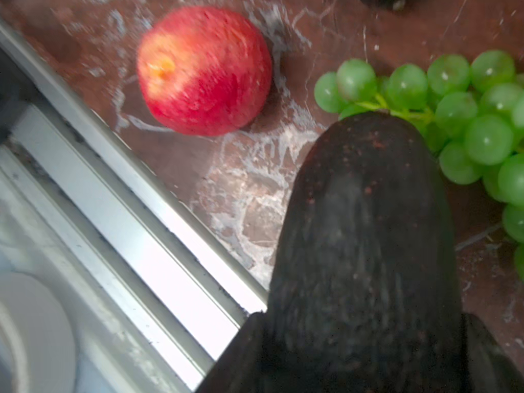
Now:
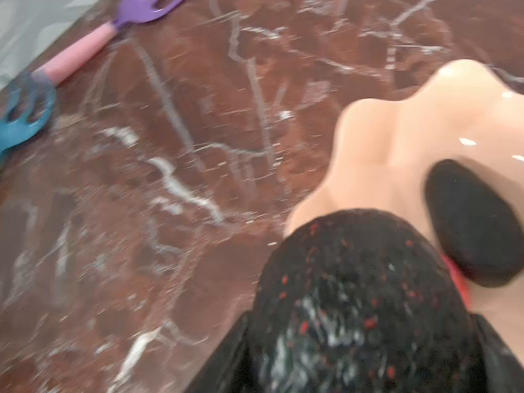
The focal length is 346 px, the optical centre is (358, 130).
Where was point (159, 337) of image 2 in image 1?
out of view
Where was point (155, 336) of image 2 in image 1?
out of view
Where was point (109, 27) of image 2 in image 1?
out of view
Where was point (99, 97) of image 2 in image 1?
out of view
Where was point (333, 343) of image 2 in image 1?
moved
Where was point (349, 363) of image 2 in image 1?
moved
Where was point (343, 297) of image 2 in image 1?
moved
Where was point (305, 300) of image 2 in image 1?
moved
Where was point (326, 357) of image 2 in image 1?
moved
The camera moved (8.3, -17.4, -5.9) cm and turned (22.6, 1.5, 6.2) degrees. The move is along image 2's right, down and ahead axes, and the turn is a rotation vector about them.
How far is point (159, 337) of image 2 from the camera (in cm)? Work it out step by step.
Match in image 1: out of view, so can't triangulate
Depth by eye: about 28.7 cm
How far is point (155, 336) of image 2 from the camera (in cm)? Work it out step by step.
Match in image 1: out of view, so can't triangulate
Depth by eye: about 28.9 cm
